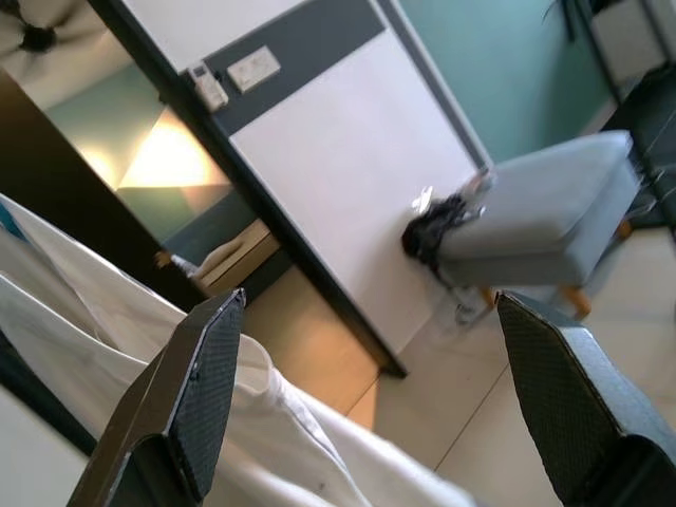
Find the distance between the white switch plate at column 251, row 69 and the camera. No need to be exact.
around 121cm
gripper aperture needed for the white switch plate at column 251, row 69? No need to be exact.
around 8cm
